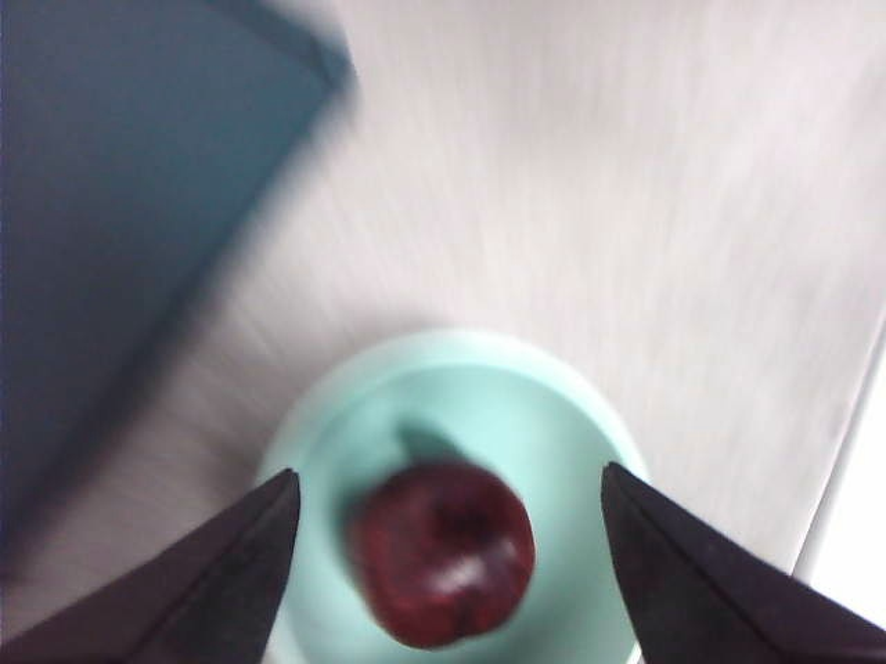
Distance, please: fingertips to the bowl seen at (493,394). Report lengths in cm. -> Around 12.4 cm.
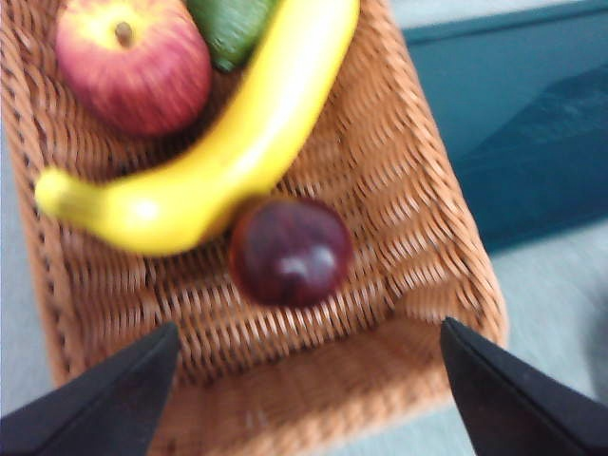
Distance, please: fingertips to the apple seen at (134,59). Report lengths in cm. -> Around 15.0 cm.
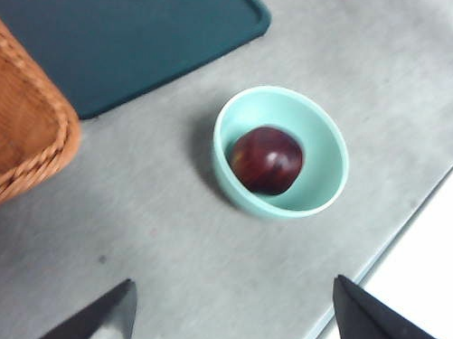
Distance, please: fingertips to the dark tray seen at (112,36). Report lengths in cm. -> Around 33.7 cm.
